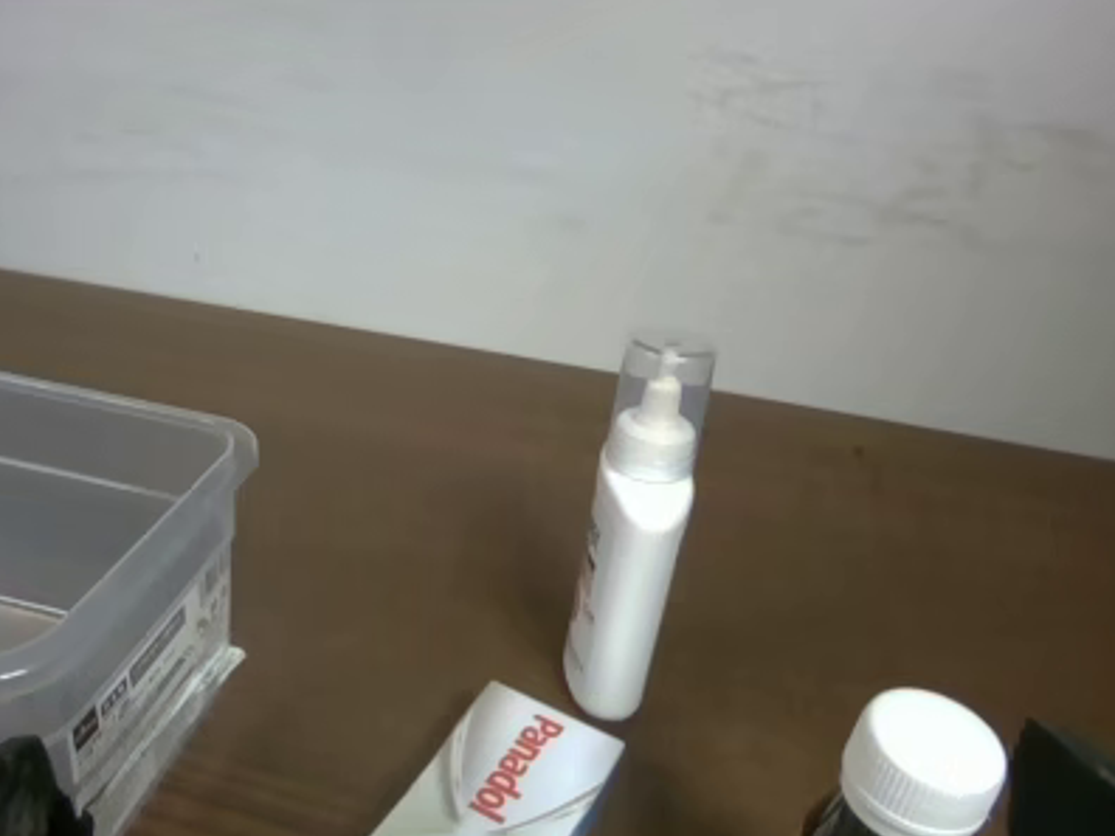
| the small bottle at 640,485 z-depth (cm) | 30.1 |
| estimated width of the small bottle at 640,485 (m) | 0.030 |
